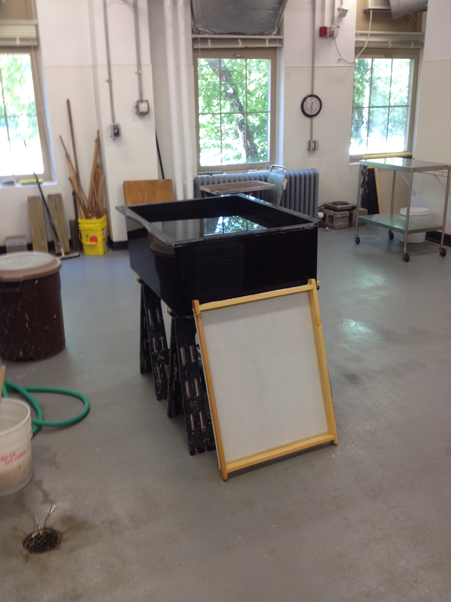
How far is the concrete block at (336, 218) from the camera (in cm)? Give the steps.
Endpoints: (323, 221), (349, 221)
True size ≈ 33.2 cm
Size in pixels = 349 - 323 = 26 px
Focal length ≈ 520 px
Depth = focal length × true size / size in pixels = 520 × 33.2 / 26 = 664.0 cm
